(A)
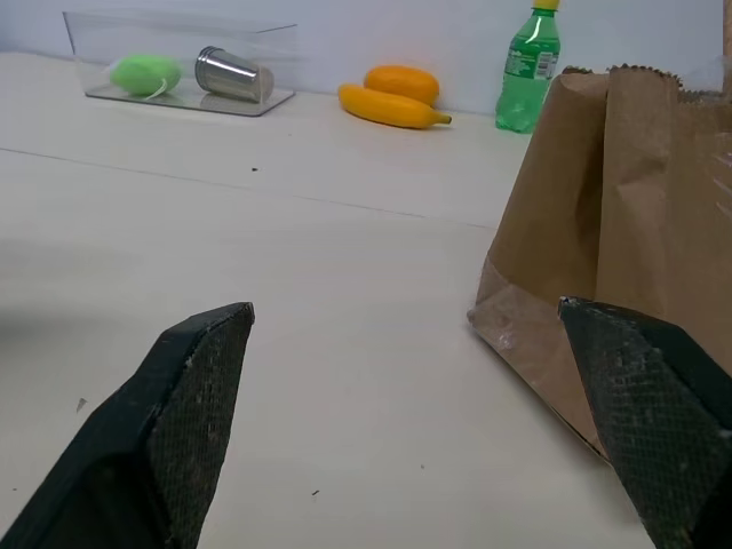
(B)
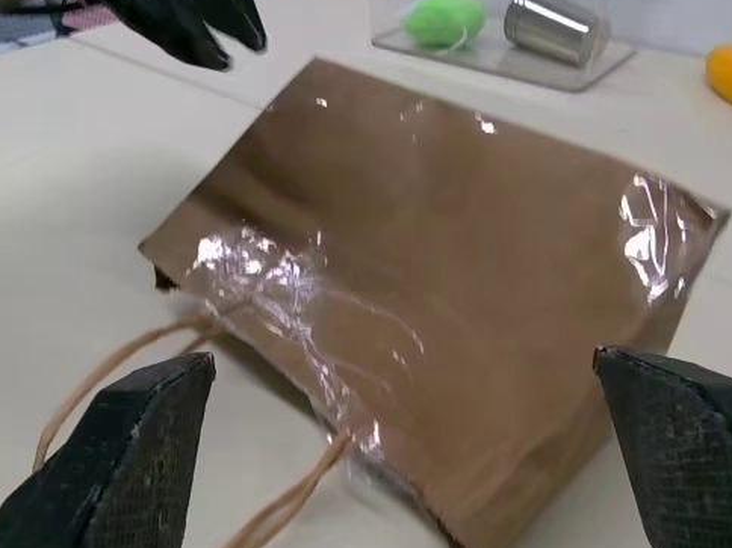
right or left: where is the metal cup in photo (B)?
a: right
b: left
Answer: a: right
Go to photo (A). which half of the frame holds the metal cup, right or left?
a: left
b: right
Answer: a: left
